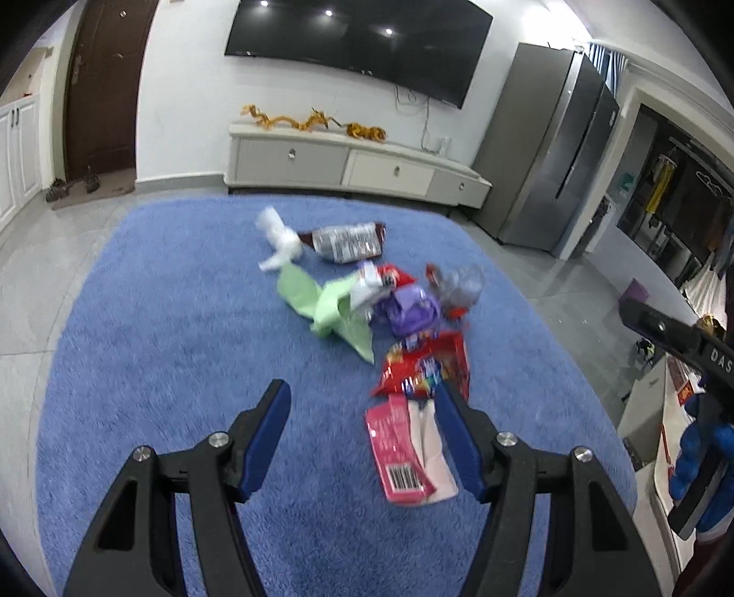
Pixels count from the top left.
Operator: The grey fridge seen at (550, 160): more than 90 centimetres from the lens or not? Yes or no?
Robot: Yes.
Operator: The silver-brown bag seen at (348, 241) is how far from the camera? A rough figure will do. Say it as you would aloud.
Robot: Thirty centimetres.
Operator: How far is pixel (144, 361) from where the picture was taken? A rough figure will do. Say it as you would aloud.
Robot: Seventeen centimetres.
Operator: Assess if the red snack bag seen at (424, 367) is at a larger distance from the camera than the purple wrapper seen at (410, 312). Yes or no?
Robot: No.
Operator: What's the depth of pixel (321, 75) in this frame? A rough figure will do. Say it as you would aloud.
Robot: One hundred sixteen centimetres.
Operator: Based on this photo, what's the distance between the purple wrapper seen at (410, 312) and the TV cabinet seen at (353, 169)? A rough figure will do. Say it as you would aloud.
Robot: One hundred forty-three centimetres.
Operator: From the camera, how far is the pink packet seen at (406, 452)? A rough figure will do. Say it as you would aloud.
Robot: Sixteen centimetres.
